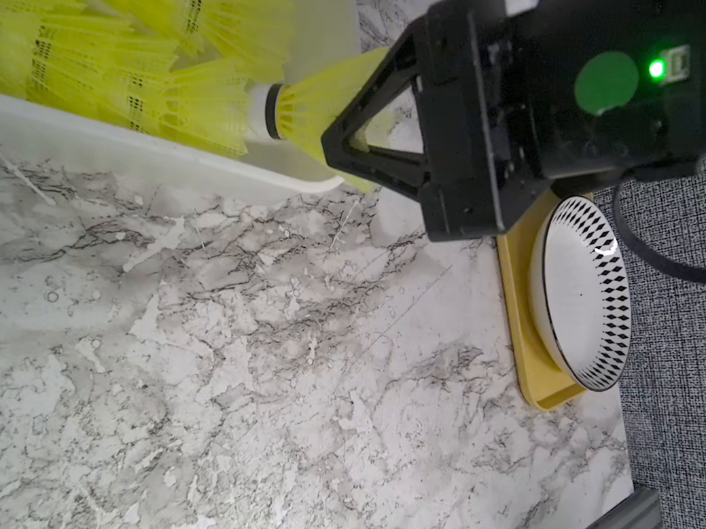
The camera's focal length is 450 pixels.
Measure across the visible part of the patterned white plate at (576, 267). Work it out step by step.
Actual span ≈ 19.7 cm
Edge pixels: (575, 197), (583, 385)
Apparent span = √((583 − 575)² + (385 − 197)²) = 188 px
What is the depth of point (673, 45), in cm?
11.1
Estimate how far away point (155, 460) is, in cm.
25.7
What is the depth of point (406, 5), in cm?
42.9
